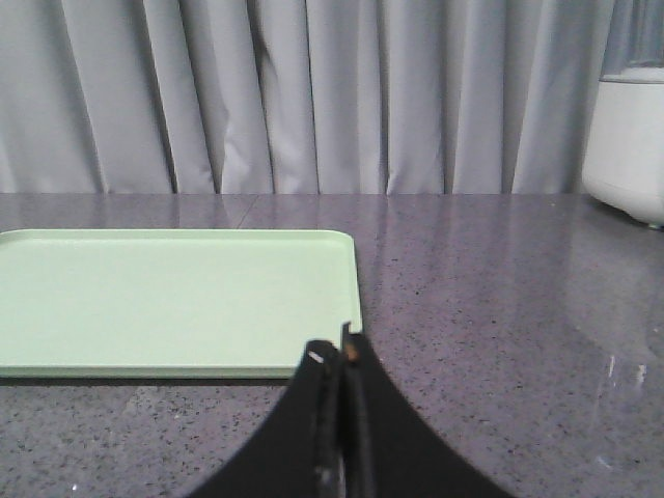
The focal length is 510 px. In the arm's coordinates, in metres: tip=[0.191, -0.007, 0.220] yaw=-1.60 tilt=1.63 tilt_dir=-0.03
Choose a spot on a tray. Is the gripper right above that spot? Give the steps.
Tray: at (100, 303)
Where the gripper would land: below the image
Error right in the image ≈ -0.190 m
Error up in the image ≈ 0.267 m
Image right, in the arm's axes = (cos(yaw), sin(yaw)) = (cos(-1.60), sin(-1.60)) = (-0.029, -1.000)
Image up, in the arm's axes = (-sin(yaw), cos(yaw)) = (1.000, -0.029)
Move = error right × image right + error up × image up = -0.190 × (-0.029, -1.000) + 0.267 × (1.000, -0.029) = (0.273, 0.182) m
Target = tip + move = (0.191, -0.007) + (0.273, 0.182) = (0.464, 0.175) m
Length of the move = √(0.273² + 0.182²) = 0.328 m
Lined up (within 0.02 m)? 0.328 ≥ 0.02, so no
